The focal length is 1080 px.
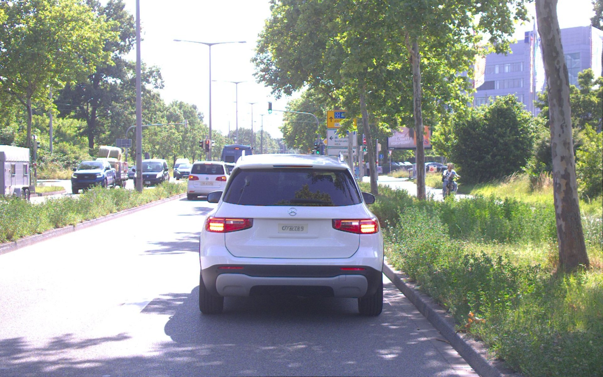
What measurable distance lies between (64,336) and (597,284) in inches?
244

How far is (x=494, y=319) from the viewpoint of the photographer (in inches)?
348

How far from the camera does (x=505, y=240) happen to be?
61.4ft

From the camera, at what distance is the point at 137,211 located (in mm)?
31238

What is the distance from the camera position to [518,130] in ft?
192

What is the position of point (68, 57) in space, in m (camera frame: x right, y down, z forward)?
(-13.13, -7.19, 61.19)

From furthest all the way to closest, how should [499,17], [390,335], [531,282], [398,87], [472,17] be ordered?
[398,87], [499,17], [472,17], [531,282], [390,335]

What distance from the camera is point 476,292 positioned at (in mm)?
10341

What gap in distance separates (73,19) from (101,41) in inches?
84.5

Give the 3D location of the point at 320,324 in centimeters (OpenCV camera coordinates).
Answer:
(20, 134, 1040)

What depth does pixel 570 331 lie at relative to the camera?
8.58 meters

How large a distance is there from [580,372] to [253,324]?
14.9 ft

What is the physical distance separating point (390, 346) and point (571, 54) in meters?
5.72

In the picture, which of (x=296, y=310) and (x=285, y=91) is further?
(x=285, y=91)

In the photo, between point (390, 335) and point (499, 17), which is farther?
point (499, 17)

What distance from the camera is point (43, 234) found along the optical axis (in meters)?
20.1

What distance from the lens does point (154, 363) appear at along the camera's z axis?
830cm

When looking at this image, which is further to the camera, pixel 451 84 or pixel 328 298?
pixel 451 84

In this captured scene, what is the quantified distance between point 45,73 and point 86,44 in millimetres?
2936

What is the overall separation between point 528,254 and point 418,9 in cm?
996

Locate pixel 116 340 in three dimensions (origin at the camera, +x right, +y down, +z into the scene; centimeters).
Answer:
(-158, 133, 930)

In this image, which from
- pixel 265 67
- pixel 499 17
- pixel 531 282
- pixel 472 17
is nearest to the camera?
pixel 531 282

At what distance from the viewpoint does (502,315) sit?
9112mm
